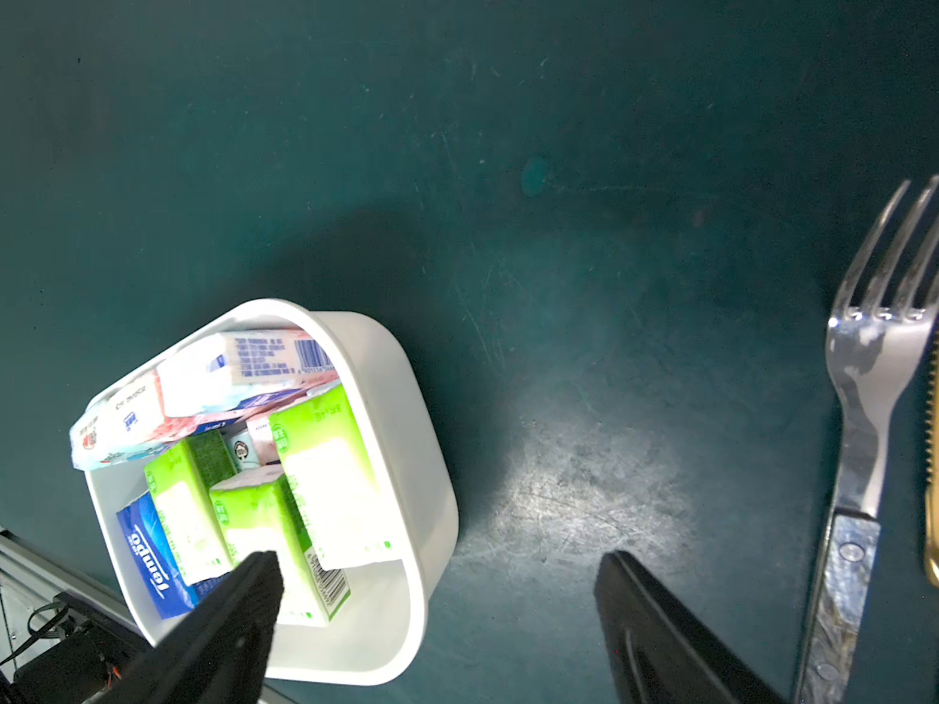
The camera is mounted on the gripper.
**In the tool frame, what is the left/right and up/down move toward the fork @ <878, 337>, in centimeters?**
right by 15.0 centimeters, up by 3.1 centimeters

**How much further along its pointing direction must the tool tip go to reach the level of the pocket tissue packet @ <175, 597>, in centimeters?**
about 10.1 centimeters

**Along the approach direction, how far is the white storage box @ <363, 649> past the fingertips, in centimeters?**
about 4.7 centimeters

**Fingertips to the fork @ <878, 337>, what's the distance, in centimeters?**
about 16.6 centimeters

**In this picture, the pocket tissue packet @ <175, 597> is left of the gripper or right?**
left

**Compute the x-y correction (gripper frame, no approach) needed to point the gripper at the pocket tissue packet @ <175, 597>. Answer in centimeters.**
left by 16.1 centimeters, down by 15.4 centimeters

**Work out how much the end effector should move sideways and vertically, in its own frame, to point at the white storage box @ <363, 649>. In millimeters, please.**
left by 32 millimeters, down by 109 millimeters

